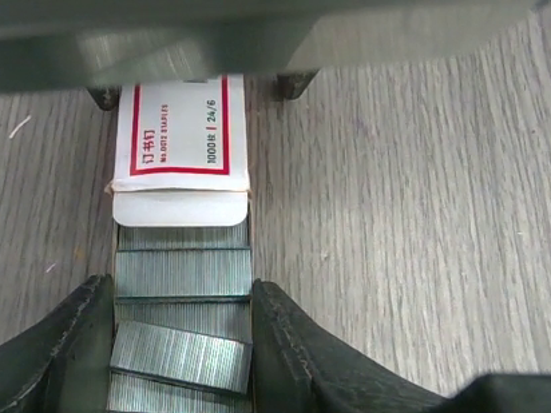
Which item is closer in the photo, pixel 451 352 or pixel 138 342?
pixel 138 342

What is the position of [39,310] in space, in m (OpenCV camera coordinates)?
(-0.064, 0.028, 0.149)

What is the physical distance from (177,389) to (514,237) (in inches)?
4.12

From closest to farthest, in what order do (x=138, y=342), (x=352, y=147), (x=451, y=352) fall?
(x=138, y=342), (x=451, y=352), (x=352, y=147)

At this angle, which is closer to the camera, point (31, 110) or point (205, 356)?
point (205, 356)

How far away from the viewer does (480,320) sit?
0.534 feet

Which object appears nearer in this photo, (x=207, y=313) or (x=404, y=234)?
(x=207, y=313)

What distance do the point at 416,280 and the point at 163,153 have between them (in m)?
0.08

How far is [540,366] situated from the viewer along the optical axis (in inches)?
6.27

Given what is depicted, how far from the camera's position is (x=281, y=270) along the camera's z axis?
16.2cm

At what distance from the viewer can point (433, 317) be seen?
16.1 centimetres

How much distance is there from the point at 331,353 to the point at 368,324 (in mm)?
66

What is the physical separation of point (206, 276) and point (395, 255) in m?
0.06

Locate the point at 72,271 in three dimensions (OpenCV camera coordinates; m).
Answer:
(-0.056, 0.018, 0.155)

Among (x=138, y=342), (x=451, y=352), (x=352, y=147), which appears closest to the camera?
(x=138, y=342)

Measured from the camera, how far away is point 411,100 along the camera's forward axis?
191 millimetres

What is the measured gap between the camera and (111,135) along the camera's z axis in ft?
0.57

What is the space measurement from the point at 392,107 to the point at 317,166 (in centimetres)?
3.3

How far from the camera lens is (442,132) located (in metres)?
0.19

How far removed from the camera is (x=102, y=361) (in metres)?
0.12

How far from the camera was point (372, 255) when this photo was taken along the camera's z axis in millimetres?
167

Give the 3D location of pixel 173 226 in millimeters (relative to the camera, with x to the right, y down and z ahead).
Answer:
(-26, 5, 144)
